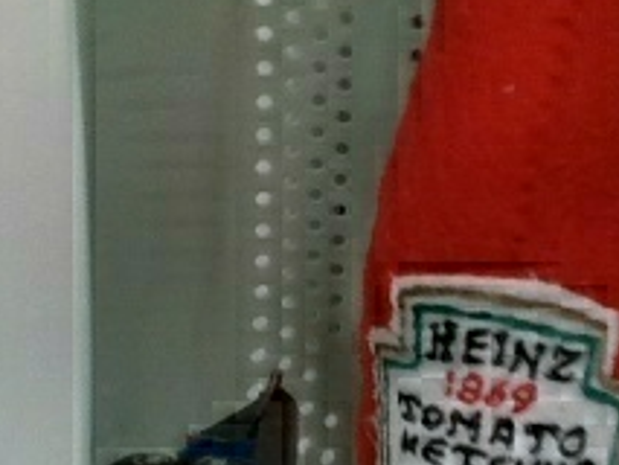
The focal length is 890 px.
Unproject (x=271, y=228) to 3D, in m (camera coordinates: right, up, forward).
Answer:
(-0.009, 0.001, 0.209)

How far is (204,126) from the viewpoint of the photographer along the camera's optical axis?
21.0 centimetres

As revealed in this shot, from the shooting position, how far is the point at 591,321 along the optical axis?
0.561 feet

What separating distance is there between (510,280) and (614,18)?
54 millimetres

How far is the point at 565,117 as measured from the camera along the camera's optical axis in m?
0.171

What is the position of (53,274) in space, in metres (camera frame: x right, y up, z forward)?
(-0.060, -0.010, 0.212)

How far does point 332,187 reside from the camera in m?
0.208

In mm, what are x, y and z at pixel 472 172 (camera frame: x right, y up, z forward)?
(32, 12, 173)

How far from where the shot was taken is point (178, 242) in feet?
0.693

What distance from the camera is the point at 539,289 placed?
17.1 centimetres

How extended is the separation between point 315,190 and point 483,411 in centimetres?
6.6

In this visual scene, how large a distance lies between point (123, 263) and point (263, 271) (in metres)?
0.033

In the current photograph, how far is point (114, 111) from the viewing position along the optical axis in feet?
0.693

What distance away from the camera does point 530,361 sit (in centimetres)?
17.2

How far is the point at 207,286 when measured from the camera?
0.692 ft

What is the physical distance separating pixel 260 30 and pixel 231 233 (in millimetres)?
48

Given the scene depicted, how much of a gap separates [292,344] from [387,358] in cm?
3.7
